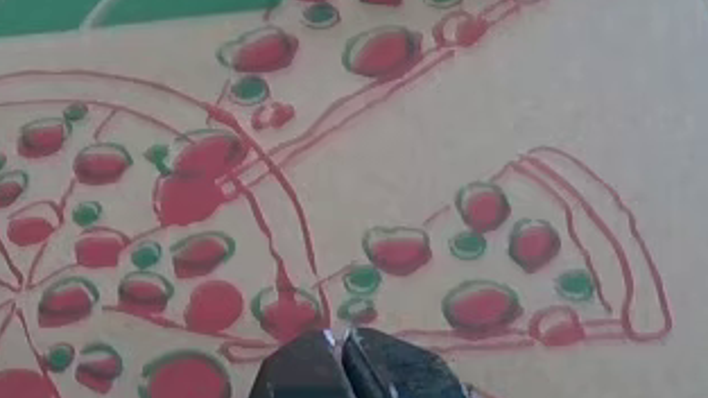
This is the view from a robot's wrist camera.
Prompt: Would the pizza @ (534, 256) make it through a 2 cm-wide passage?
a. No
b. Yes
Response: a. No

